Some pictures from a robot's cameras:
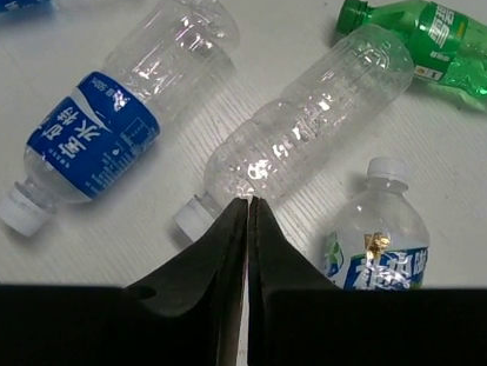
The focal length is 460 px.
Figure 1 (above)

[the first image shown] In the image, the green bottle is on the right.
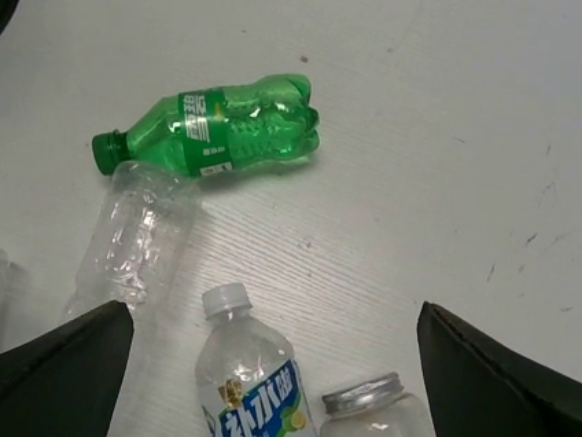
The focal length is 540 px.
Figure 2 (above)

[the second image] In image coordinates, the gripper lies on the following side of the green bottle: right.
